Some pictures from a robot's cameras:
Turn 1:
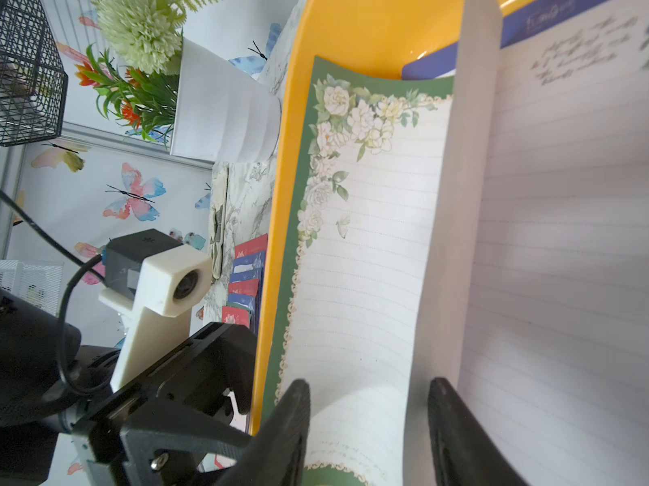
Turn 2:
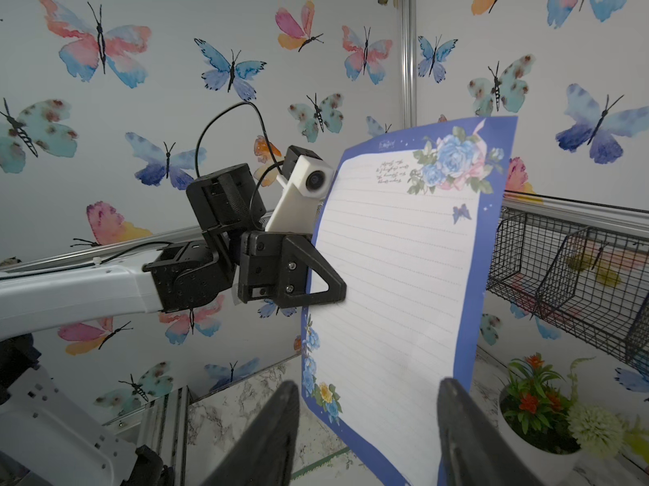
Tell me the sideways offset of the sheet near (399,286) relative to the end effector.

2.5 cm to the right

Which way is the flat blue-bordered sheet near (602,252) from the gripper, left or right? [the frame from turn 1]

Right

